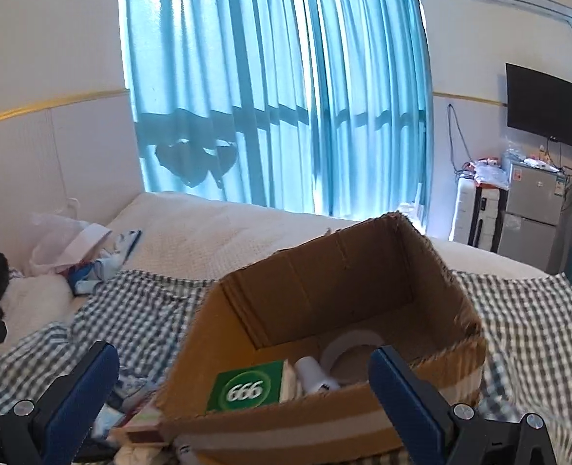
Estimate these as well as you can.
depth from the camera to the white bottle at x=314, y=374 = 33 centimeters
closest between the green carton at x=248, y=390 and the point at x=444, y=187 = the green carton at x=248, y=390
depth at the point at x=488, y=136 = 162 centimeters
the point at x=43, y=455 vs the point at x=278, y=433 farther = the point at x=278, y=433
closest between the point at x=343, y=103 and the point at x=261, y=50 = the point at x=261, y=50
